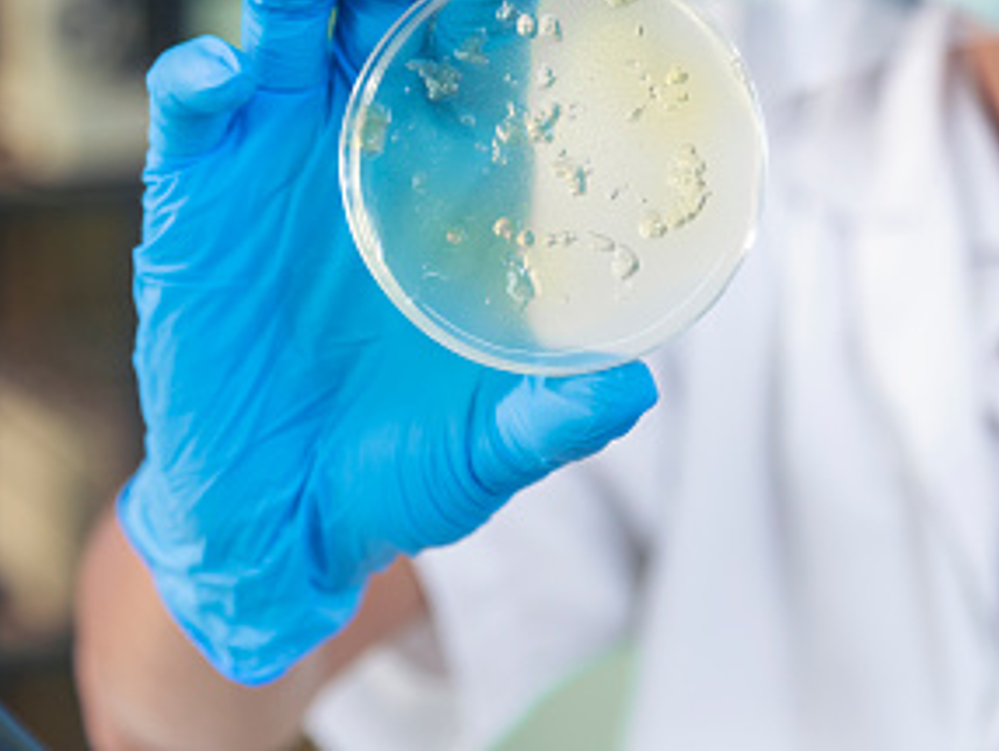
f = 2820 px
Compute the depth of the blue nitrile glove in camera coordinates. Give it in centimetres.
67.4 cm.
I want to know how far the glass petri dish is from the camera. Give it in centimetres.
59.3 cm from the camera.
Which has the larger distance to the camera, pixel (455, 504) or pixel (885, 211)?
Pixel (885, 211) is the more distant one.
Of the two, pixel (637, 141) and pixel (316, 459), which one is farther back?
Pixel (316, 459), it's more distant.
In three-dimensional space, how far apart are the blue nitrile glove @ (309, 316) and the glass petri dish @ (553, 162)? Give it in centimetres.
10.4 cm or so.
